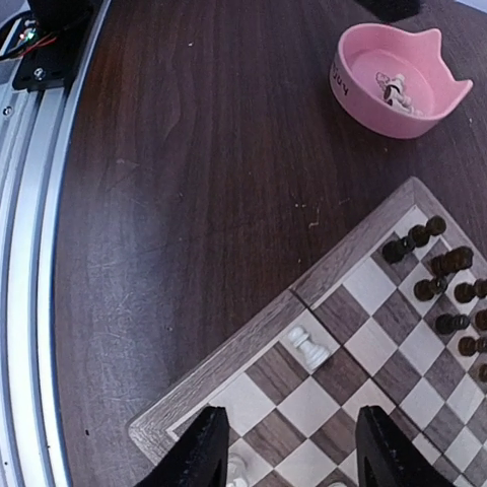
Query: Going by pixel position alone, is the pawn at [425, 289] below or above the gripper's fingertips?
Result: Above.
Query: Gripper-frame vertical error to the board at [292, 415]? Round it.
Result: 9 cm down.
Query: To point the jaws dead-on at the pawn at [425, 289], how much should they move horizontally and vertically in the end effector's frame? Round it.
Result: 10 cm to the right / 4 cm down.
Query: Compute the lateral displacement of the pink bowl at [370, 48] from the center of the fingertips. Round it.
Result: 9 cm to the right.
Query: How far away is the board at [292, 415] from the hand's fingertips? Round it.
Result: Approximately 12 cm.
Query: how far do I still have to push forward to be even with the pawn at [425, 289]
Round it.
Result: Approximately 13 cm.
